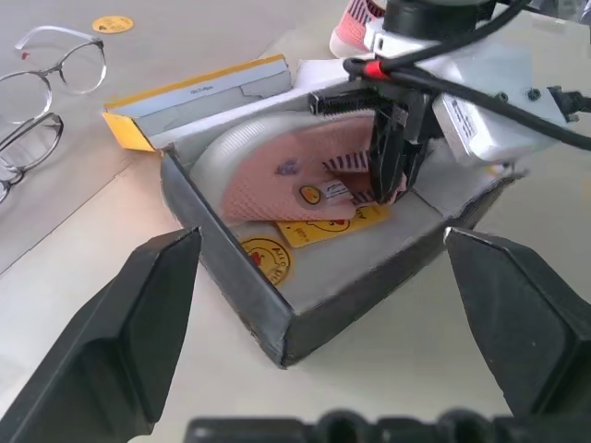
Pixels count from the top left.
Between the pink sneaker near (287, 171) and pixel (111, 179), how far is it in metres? That's roughly 0.125 m.
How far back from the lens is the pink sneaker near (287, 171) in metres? Roughly 0.236 m from the viewpoint.
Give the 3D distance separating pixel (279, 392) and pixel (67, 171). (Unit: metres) They're about 0.209 m apart.
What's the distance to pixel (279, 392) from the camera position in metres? Maybe 0.184 m.
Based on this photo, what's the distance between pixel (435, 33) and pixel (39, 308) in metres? They're about 0.246 m apart.
